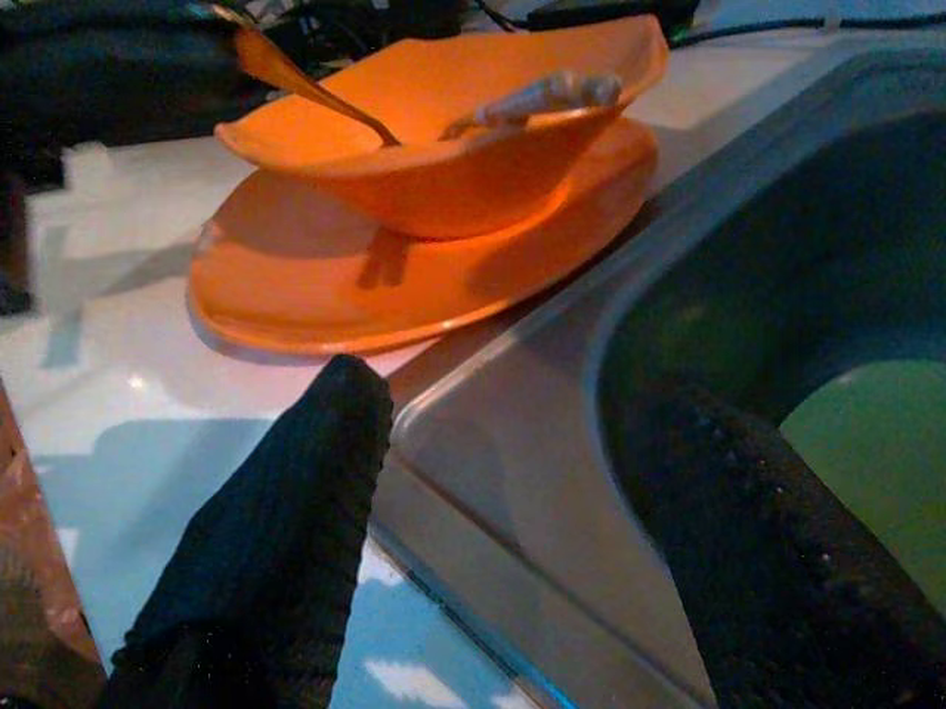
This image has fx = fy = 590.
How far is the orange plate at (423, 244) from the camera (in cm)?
26.3
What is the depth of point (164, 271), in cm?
31.9
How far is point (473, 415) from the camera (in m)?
0.18
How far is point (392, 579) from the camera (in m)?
0.15
